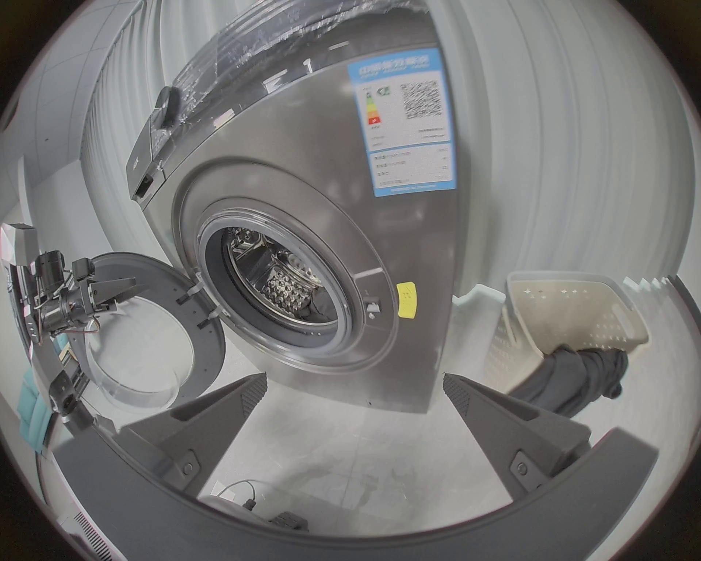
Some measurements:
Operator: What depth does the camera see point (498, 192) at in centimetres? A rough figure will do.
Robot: 55 cm
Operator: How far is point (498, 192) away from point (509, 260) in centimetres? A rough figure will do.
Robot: 28 cm
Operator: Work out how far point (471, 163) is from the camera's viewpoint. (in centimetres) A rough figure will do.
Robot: 47 cm
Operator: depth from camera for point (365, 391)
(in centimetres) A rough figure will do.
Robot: 44 cm
